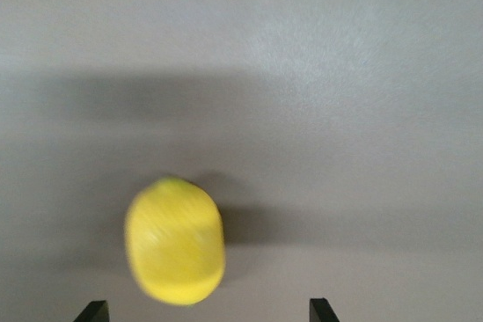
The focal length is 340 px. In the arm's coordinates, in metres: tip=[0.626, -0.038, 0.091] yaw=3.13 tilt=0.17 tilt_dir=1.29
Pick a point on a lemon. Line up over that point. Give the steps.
Lemon: at (174, 244)
Going straight down, the gripper lands at: (218, 249)
Offset right in the picture ≈ -0.025 m
Offset up in the picture ≈ 0.010 m
Picture right, in the arm's axes = (cos(yaw), sin(yaw)) = (cos(3.13), sin(3.13)) = (-1.000, 0.012)
Picture up, in the arm's axes = (-sin(yaw), cos(yaw)) = (-0.012, -1.000)
Move = offset right · picture right + offset up · picture up = -0.025 · (-1.000, 0.012) + 0.010 · (-0.012, -1.000) = (0.025, -0.010) m
New position = tip + move = (0.626, -0.038) + (0.025, -0.010) = (0.651, -0.048) m
Distance to move = √(0.025² + (-0.010)²) = 0.027 m
Lined up before moving (within 0.02 m)? 0.027 ≥ 0.02, so no
